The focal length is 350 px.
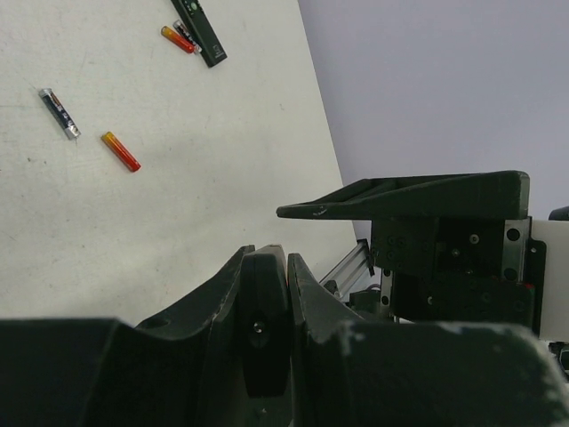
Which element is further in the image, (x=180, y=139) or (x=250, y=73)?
(x=250, y=73)

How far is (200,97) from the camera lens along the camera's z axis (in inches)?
17.56

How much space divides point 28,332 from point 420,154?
764 millimetres

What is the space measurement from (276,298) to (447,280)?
0.454 feet

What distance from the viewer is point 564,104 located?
584 millimetres

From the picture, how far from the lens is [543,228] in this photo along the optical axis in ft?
0.577

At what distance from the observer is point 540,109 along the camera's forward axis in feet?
1.970

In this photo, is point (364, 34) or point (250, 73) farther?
point (364, 34)

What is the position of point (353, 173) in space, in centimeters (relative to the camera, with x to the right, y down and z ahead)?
(16.1, -9.9, 79.9)

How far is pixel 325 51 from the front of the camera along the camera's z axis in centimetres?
76.3

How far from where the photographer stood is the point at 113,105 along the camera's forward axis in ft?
1.117

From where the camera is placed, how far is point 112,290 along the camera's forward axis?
31.4 centimetres

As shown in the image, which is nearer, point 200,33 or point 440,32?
point 200,33

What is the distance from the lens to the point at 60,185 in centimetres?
28.9

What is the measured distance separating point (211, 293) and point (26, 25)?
32.3 centimetres

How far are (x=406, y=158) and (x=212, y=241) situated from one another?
0.487m

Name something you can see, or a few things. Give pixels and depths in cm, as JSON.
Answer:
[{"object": "orange-red battery", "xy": [119, 152], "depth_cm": 33.2}, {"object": "red battery", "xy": [177, 39], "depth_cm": 41.4}, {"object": "dark grey battery", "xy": [60, 113], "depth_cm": 28.9}]

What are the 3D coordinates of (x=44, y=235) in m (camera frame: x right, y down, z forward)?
(-0.189, 0.014, 0.274)
